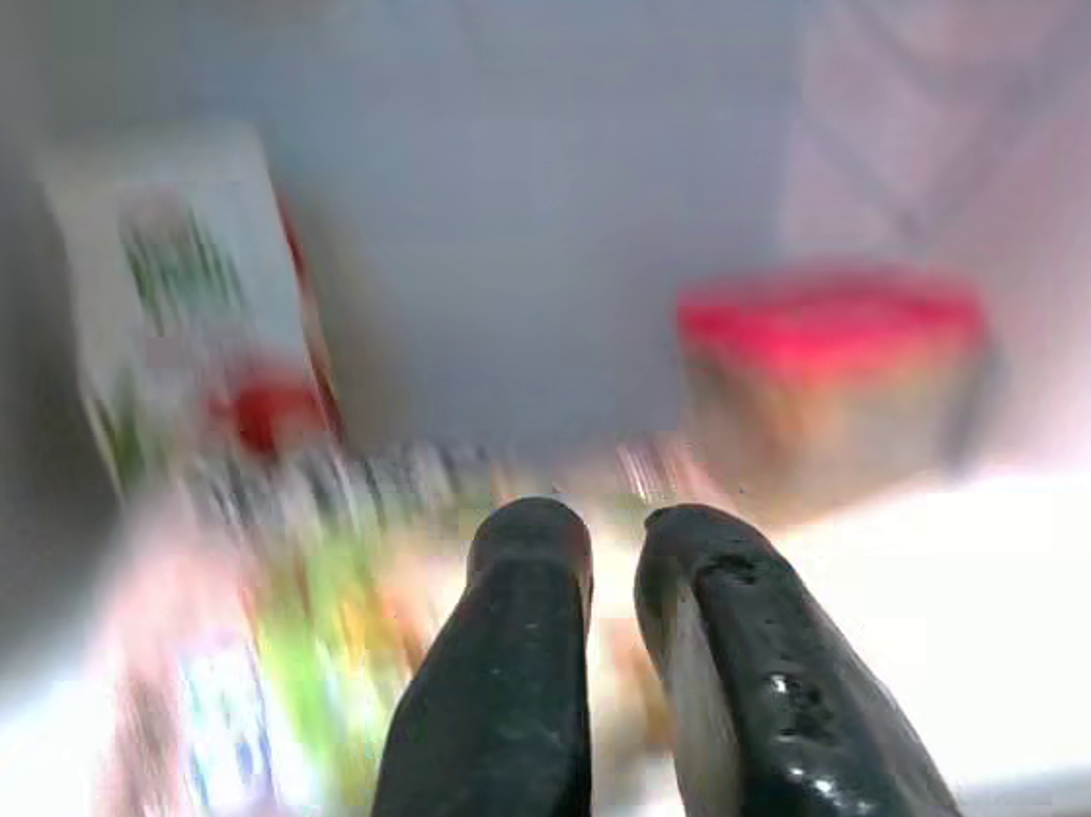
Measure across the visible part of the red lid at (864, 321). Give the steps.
Actual size ≈ 10.3 cm
Edges: (680, 330), (982, 316)
Size in the image = sqrt((982 - 680)^2 + (330 - 316)^2) = 302 px
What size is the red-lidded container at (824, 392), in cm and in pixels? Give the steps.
Actual size ≈ 10.3 cm
Edges: (691, 409), (982, 373)
Size in the image = sqrt((982 - 691)^2 + (409 - 373)^2) = 293 px
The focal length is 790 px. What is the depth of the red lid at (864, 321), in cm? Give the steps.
Distance from the camera = focal length * actual size / size in the image = 790 * 10.3 / 302 = 26.9 cm
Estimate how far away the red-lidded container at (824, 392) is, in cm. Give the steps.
Distance from the camera = focal length * actual size / size in the image = 790 * 10.3 / 293 = 27.8 cm
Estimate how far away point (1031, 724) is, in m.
0.19
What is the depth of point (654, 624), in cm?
8.9
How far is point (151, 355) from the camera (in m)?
0.25
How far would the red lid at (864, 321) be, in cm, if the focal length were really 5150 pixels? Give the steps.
Distance from the camera = focal length * actual size / size in the image = 5150 * 10.3 / 302 = 175.6 cm
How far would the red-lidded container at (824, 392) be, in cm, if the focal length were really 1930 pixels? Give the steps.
Distance from the camera = focal length * actual size / size in the image = 1930 * 10.3 / 293 = 67.8 cm
